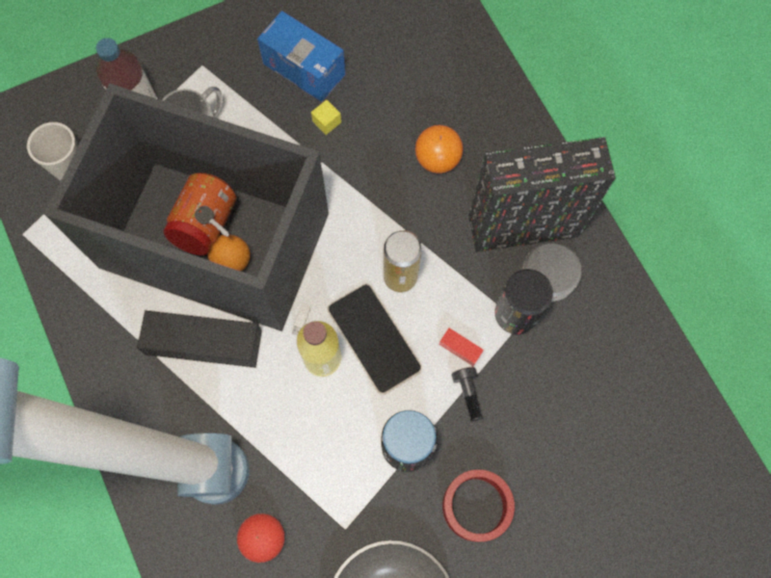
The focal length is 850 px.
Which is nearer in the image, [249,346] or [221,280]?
[221,280]

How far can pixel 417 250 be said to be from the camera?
116.6 centimetres

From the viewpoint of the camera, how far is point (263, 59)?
1.383 m

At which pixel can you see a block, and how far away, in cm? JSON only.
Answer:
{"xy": [461, 347], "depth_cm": 123.9}

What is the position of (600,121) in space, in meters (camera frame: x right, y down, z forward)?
(0.589, -0.458, 2.333)

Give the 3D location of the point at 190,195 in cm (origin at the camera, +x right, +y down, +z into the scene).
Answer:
(-27.8, -13.4, 121.4)

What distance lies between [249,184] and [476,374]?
0.442 metres

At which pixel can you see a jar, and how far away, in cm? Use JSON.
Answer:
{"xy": [186, 208], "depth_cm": 120.3}

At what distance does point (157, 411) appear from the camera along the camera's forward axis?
123.5cm

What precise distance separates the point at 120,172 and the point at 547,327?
666 mm

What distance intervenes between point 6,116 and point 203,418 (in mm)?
597

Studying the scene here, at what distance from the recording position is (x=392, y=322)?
1267 mm

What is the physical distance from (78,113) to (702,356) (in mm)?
1570

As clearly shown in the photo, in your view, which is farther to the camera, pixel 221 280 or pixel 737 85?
pixel 737 85

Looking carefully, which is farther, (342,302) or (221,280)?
(342,302)

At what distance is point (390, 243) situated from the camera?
1.169 metres

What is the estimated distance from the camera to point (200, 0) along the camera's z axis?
95.95 inches

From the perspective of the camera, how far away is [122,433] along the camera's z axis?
2.774ft

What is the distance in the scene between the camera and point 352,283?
4.239ft
